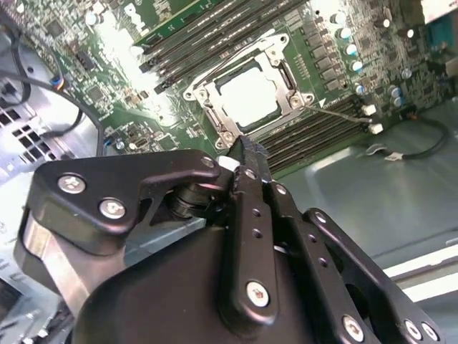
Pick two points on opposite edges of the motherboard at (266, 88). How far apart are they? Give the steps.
True span ~ 34.7 cm
Edges: (64, 88), (451, 88)
Span in pixels = 451 - 64 = 387 px
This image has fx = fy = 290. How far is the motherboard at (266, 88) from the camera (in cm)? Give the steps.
Depth = focal length * true span / span in pixels = 290 * 34.7 / 387 = 26.0 cm
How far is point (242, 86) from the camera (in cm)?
24.5
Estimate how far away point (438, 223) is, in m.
0.172
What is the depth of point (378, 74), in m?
0.245
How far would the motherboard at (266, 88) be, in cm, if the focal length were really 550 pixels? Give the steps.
Depth = focal length * true span / span in pixels = 550 * 34.7 / 387 = 49.3 cm
